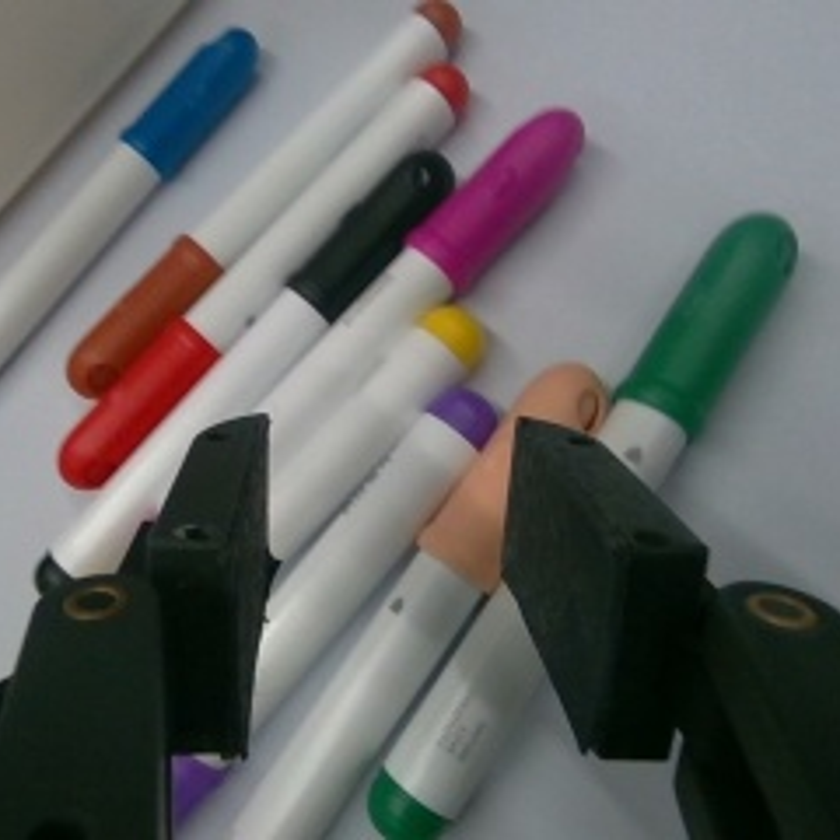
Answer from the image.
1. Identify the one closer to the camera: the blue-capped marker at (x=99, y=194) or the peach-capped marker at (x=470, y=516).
peach-capped marker
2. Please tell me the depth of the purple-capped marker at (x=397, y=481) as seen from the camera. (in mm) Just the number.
154
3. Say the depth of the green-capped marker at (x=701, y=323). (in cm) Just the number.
14.3
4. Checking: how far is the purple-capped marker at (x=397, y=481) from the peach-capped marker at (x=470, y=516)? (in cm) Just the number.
1.7
